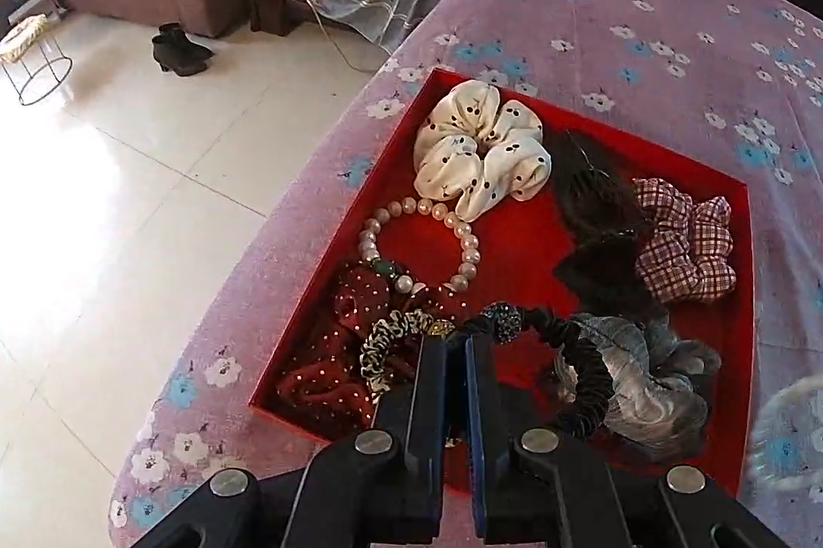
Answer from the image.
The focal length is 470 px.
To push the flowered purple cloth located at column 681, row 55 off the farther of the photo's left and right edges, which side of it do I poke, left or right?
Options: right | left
right
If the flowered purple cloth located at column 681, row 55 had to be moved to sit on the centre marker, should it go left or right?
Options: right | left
left
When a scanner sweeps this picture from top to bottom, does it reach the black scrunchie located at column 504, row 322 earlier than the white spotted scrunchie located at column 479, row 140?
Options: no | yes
no
